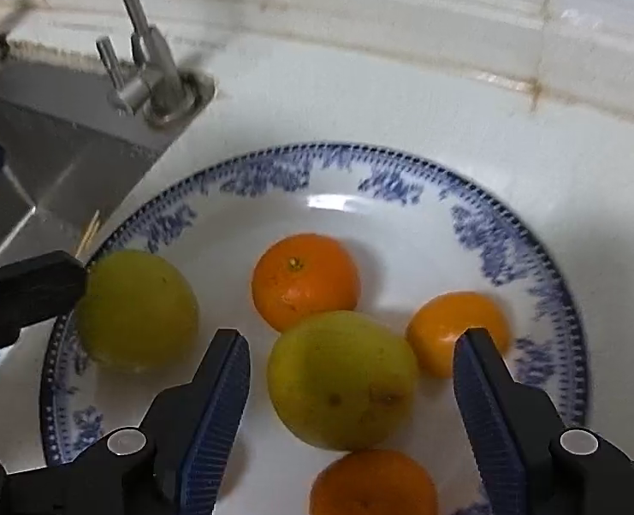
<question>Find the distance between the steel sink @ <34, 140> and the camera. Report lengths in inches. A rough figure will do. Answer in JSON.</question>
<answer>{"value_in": 16}</answer>
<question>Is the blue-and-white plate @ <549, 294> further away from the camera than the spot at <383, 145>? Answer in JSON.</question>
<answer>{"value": false}</answer>
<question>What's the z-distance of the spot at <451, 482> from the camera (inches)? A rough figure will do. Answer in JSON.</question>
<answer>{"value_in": 7}</answer>
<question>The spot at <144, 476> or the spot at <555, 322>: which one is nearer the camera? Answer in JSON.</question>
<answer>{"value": "spot at <144, 476>"}</answer>
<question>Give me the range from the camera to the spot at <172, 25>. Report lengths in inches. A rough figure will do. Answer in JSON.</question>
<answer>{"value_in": 15}</answer>
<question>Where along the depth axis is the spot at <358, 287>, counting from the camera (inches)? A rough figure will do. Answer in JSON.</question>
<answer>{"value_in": 8}</answer>
